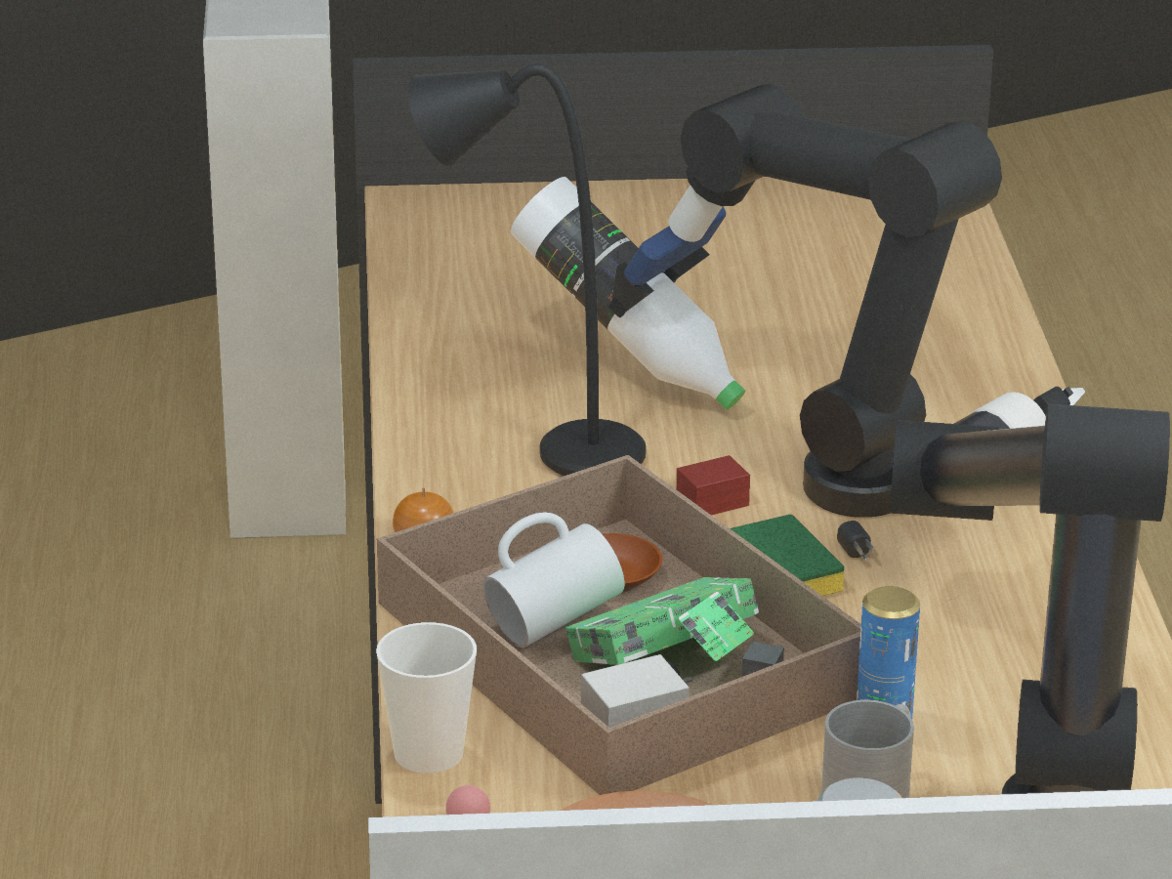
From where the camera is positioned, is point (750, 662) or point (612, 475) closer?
point (750, 662)

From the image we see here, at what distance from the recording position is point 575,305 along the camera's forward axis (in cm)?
378.7

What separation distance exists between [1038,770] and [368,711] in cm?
204.1

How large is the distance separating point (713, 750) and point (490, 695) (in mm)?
228

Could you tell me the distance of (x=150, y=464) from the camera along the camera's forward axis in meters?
5.35

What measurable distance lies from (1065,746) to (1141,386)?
287.9cm

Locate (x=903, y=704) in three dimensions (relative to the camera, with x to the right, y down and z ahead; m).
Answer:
(0.295, 0.246, 3.014)

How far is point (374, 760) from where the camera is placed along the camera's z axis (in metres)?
4.50

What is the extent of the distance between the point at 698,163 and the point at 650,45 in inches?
108.52

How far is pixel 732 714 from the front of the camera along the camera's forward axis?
9.777 feet

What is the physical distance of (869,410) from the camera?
10.898 ft

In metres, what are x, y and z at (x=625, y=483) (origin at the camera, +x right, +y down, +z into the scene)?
(0.041, 0.046, 3.338)

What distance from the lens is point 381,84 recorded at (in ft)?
13.13

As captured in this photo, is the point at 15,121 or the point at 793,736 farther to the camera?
the point at 15,121

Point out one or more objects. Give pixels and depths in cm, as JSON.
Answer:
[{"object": "box", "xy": [715, 484], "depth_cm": 335.6}]

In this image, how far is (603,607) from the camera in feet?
10.53

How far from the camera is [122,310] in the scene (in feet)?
19.08

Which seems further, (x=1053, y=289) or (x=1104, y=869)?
(x=1053, y=289)
